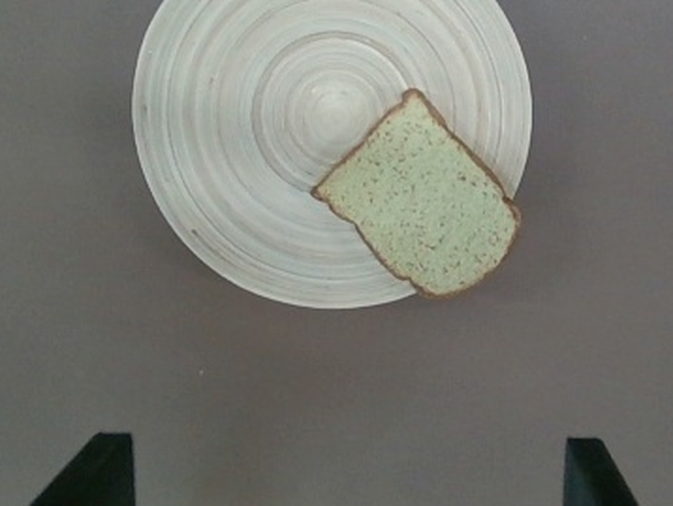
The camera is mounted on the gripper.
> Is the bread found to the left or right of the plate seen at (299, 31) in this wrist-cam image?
right
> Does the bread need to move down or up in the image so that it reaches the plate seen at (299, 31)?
up
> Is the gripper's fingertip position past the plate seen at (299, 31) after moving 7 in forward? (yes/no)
no
